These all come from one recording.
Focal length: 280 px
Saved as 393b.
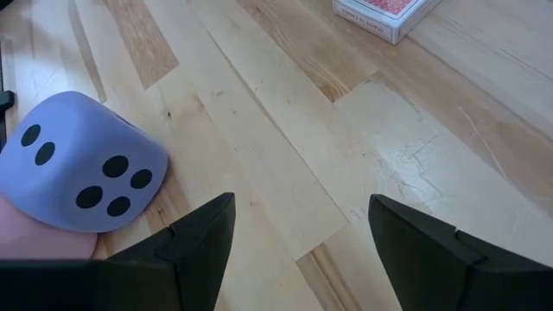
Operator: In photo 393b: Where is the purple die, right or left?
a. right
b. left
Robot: b
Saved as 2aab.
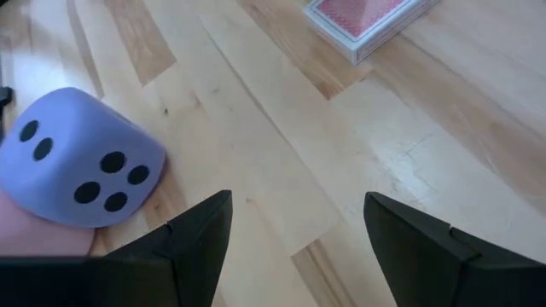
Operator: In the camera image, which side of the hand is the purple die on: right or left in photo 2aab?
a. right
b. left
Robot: b
